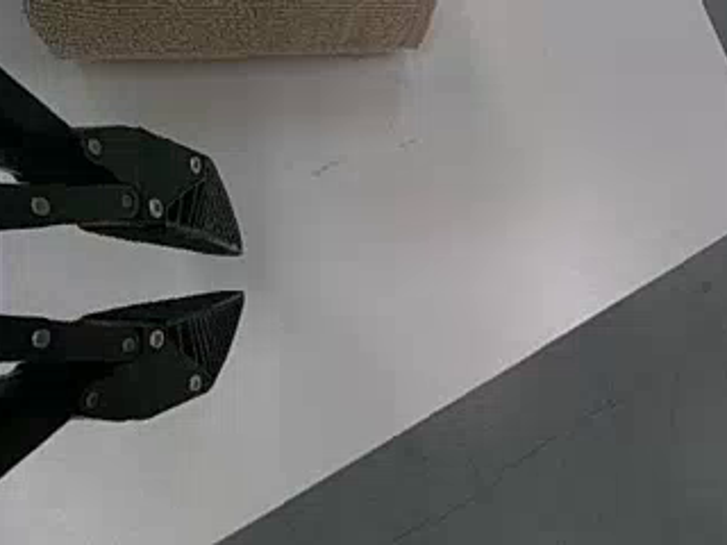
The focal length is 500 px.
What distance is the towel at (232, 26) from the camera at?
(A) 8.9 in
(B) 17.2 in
(A) 8.9 in
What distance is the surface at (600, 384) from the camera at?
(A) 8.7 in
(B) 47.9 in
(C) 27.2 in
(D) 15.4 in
(B) 47.9 in
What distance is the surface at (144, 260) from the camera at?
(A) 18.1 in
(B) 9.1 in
(B) 9.1 in
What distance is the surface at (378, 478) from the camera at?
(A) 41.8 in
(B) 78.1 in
(A) 41.8 in
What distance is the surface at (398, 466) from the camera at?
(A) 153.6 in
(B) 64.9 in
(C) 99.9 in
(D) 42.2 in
(D) 42.2 in
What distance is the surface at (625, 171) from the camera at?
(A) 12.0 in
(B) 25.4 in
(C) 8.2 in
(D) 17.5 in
(A) 12.0 in
